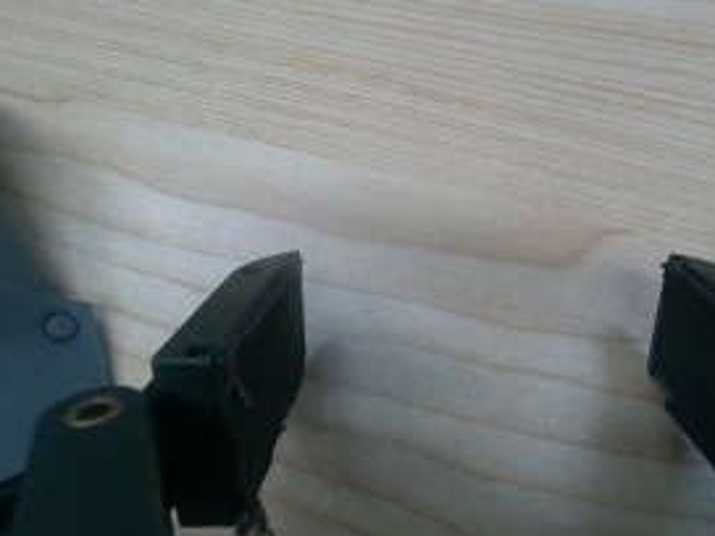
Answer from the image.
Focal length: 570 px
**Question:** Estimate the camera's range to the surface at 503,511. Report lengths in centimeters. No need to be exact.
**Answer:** ~9cm.

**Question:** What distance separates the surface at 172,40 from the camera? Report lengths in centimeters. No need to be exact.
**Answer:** ~16cm.

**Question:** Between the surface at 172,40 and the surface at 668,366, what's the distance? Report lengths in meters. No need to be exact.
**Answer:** ~0.15m.

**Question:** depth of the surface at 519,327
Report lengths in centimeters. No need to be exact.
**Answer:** ~11cm.

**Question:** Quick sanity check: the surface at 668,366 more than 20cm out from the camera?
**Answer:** No.

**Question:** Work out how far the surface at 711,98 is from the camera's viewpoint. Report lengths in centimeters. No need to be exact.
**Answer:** ~13cm.

